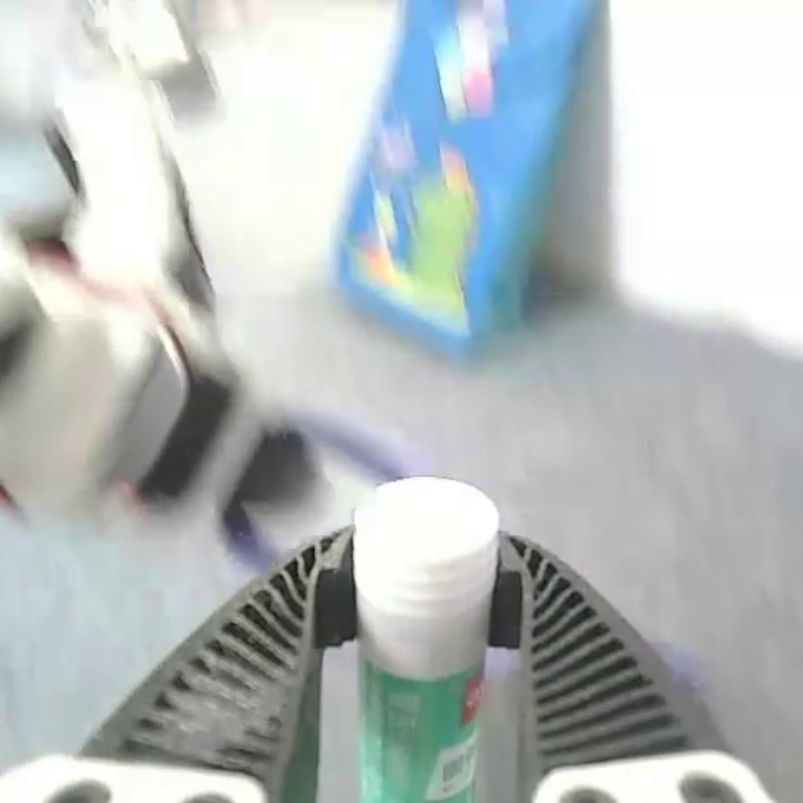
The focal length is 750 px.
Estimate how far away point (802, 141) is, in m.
0.485
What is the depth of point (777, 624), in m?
0.354
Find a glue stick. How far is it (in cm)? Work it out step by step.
Location: (425, 542)
Opposite edges: (358, 639), (487, 639)
Span in pixels = 487 - 358 = 129 px
Physical span ≈ 2.2 cm
Distance = focal length × physical span / span in pixels = 750 × 2.2 / 129 = 12.8 cm
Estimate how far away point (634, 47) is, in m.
0.548
